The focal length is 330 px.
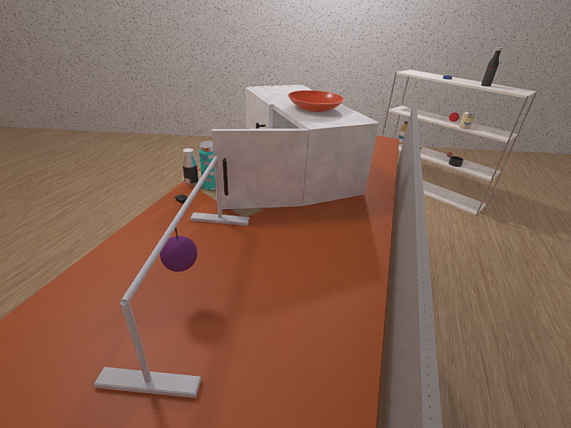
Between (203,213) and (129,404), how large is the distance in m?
0.518

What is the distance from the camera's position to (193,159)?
3.406 feet

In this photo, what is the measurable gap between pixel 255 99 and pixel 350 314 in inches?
33.27

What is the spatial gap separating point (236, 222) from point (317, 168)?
28.4 cm

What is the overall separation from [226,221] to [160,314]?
1.073ft

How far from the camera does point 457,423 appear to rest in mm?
1209

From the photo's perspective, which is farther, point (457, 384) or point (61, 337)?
point (457, 384)

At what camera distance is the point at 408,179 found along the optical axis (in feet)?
3.287

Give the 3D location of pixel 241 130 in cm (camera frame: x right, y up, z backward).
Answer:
(-11.4, 21.7, -85.6)

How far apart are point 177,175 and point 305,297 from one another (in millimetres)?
2320

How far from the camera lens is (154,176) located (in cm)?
273.0

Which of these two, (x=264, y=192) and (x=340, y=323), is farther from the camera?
(x=264, y=192)

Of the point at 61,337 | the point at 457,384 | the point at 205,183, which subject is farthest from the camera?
the point at 457,384

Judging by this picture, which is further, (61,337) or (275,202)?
(275,202)

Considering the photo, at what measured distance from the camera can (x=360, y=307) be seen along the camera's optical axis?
26.99 inches

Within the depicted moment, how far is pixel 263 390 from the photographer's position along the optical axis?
1.733 ft

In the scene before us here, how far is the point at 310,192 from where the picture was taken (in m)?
1.000

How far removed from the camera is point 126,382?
51.6 cm

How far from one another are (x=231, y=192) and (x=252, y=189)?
60 mm

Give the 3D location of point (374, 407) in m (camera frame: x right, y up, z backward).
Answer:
(0.138, -0.301, -0.514)

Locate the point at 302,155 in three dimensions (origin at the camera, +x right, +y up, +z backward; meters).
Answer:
(0.047, 0.161, -0.919)

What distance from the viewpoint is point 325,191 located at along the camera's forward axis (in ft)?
3.356

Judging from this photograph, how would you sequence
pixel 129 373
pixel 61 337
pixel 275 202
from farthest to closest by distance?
pixel 275 202
pixel 61 337
pixel 129 373
